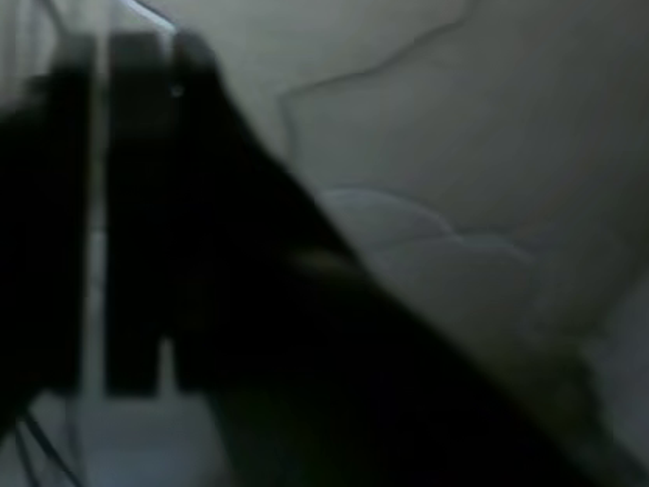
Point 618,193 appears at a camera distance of three hundred eighty millimetres.
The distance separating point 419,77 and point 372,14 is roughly thirty-four millimetres.
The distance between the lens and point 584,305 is four hundred thirty-five millimetres.
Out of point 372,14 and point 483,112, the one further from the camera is point 483,112.
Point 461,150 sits three hundred twenty-nine millimetres from the camera.
